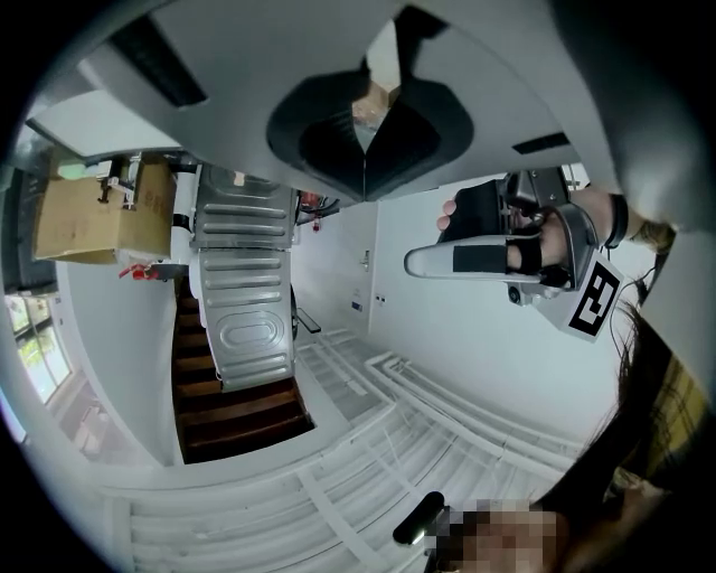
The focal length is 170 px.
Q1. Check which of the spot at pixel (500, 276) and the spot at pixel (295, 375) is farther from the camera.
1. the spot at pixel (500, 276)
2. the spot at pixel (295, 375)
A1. 2

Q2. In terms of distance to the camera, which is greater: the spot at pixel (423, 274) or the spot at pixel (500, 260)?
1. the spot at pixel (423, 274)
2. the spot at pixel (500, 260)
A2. 1

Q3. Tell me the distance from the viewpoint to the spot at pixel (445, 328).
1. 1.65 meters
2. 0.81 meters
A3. 1

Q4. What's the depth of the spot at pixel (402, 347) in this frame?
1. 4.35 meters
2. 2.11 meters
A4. 2

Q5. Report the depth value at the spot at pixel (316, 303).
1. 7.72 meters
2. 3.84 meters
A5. 2

